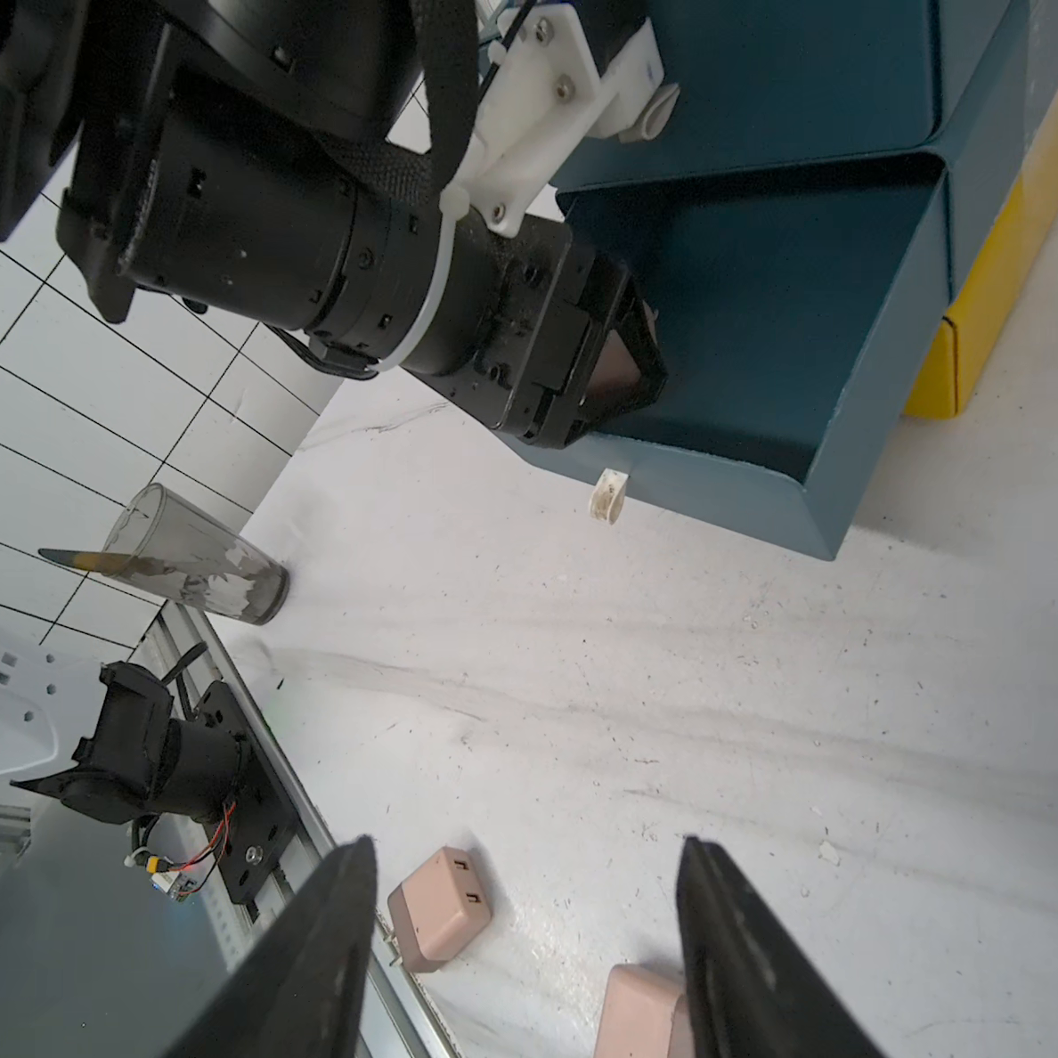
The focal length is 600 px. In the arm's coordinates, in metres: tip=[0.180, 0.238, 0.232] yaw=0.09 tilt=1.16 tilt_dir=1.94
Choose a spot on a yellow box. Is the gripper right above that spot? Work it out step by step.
Yellow box: at (966, 339)
Going straight down, the gripper lands at: (811, 948)
Error right in the image ≈ 0.133 m
Error up in the image ≈ 0.213 m
Image right, in the arm's axes = (cos(yaw), sin(yaw)) = (cos(0.09), sin(0.09)) = (0.996, 0.090)
Image up, in the arm's axes = (-sin(yaw), cos(yaw)) = (-0.090, 0.996)
Move = error right · image right + error up · image up = 0.133 · (0.996, 0.090) + 0.213 · (-0.090, 0.996) = (0.113, 0.224) m
Goal = tip + move = (0.180, 0.238) + (0.113, 0.224) = (0.293, 0.462) m
Distance to move = √(0.113² + 0.224²) = 0.251 m
Lined up (within 0.02 m)? 0.251 ≥ 0.02, so no
